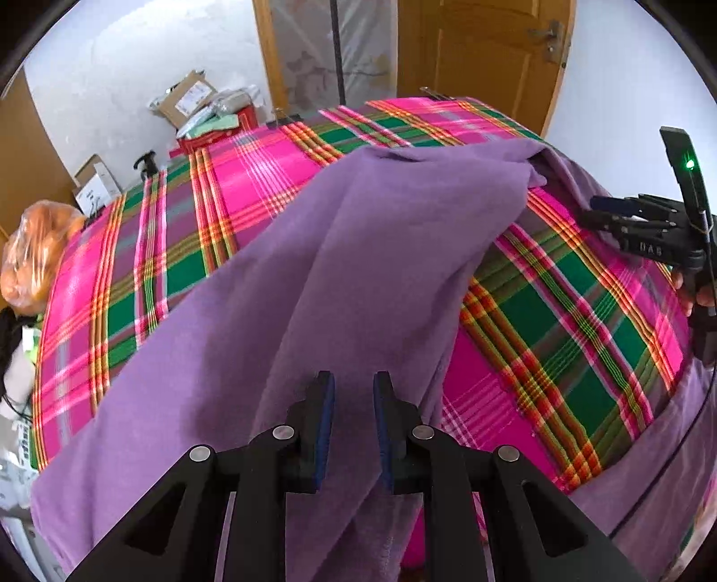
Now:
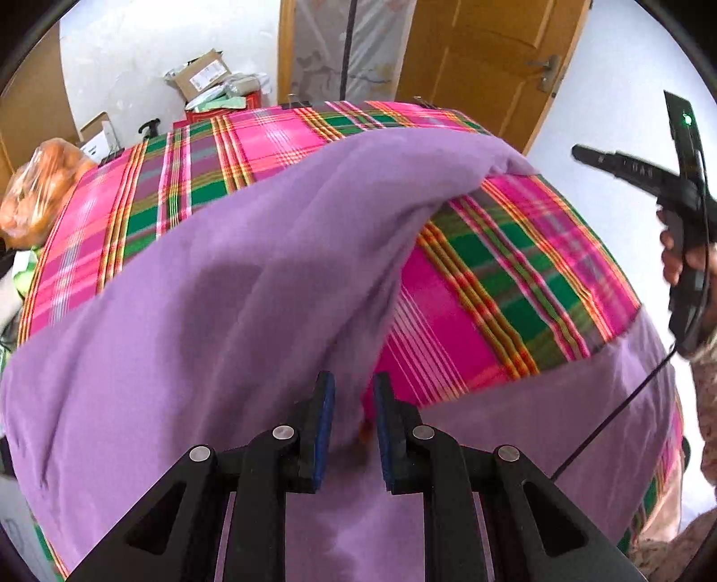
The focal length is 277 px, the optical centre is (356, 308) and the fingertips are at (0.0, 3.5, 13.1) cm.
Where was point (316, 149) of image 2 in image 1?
[311, 182]
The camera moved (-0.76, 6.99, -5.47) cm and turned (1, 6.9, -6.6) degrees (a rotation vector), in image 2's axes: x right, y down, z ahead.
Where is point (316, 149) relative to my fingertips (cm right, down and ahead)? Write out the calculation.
Same point in image 1: (311, 182)
Lens distortion: too large to triangulate
Estimated depth ~ 27.8 cm
Right of the camera ~ -4.6 cm
Down from the camera ~ -18.2 cm
Offset = (right, down, depth) - fingertips = (-4.6, -18.2, 27.8) - (0.0, 3.5, 13.1) = (-4.6, -21.7, 14.7) cm
Between the fingers? no
